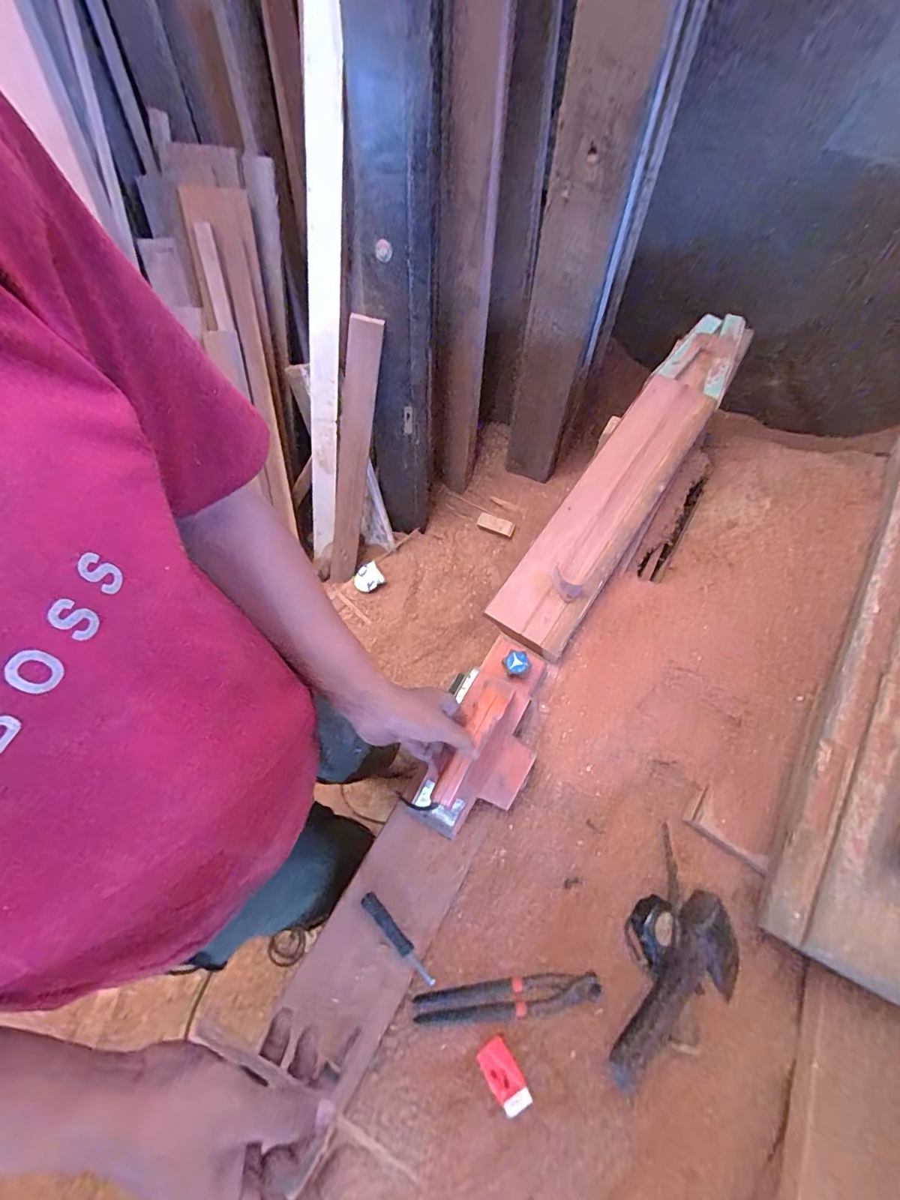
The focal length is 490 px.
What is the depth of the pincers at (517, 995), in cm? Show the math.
Endpoints: (412, 1013), (601, 986)
True span ≈ 23.0 cm
Span in the image = √((601 − 412)² + (1013 − 986)²) = 191 px
Distance = focal length × true span / span in the image = 490 × 23.0 / 191 = 59.0 cm
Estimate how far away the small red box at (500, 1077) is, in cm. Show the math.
Endpoints: (486, 1044), (522, 1113)
True span ≈ 8.8 cm
Span in the image = √((522 − 486)² + (1113 − 1044)²) = 78 px
Distance = focal length × true span / span in the image = 490 × 8.8 / 78 = 55.3 cm
